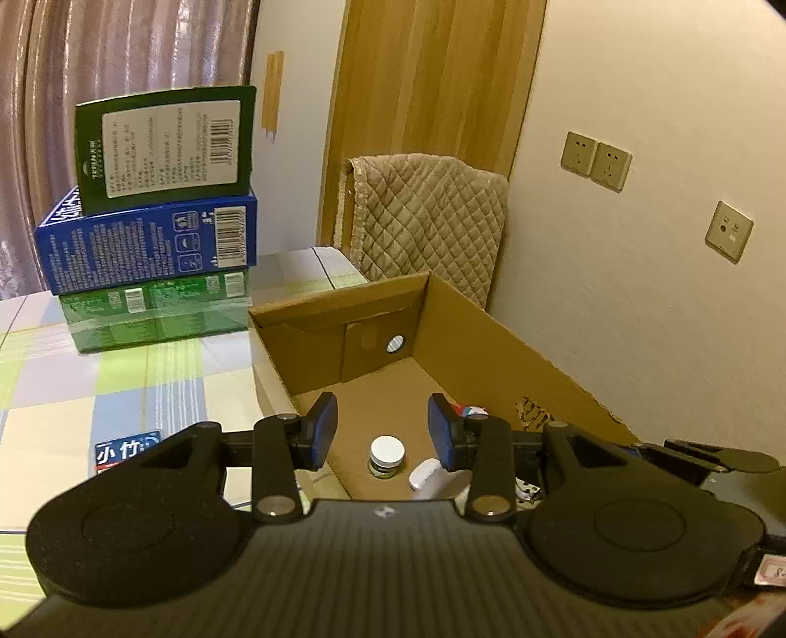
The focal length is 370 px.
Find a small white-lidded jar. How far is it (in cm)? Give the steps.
Location: (386, 455)
Endpoints: (369, 454), (403, 459)
Size in the image = sqrt((403 - 369)**2 + (459 - 454)**2) = 34 px
True size ~ 3.1 cm
Distance = focal length * true size / size in the image = 370 * 3.1 / 34 = 33.7 cm
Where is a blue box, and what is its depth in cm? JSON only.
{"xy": [203, 235], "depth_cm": 37.3}
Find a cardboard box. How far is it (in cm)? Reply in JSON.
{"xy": [206, 304], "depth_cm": 42.0}
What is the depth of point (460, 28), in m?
0.56
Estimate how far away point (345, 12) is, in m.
0.46
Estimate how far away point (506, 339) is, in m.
0.34
